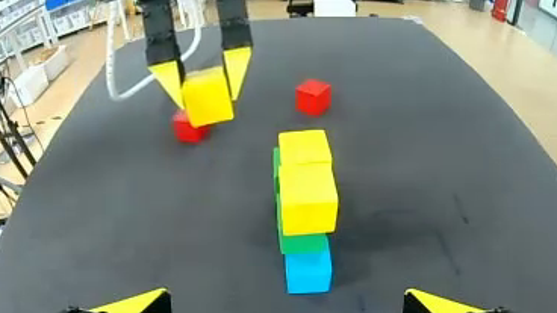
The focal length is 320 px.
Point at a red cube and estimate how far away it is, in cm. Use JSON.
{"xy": [314, 96], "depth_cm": 35.4}
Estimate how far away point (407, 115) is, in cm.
36.7
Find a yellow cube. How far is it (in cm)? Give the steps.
Position in the image: (308, 185)
Edges: (308, 165), (308, 233)
Apparent size = 233 - 165 = 68 px
Actual size ≈ 3.8 cm
Depth = focal length · actual size / apparent size = 320 · 3.8 / 68 = 17.9 cm
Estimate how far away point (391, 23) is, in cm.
60.0
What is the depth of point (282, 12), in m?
2.877
